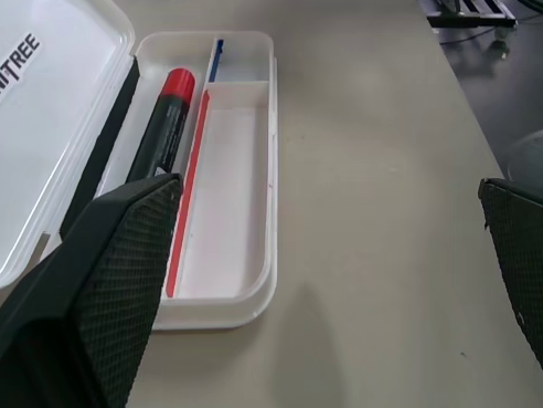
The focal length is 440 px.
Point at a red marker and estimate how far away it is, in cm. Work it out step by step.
Position in the image: (155, 156)
Opposite edges: (149, 122), (181, 134)
Size in pixels = sqrt((181 - 149)^2 + (134 - 122)^2) = 34 px
Actual size: about 1.6 cm
Depth = focal length * actual size / size in pixels = 440 * 1.6 / 34 = 20.7 cm
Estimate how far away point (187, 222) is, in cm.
18.5
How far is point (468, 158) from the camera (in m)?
0.225
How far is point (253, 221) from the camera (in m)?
0.190
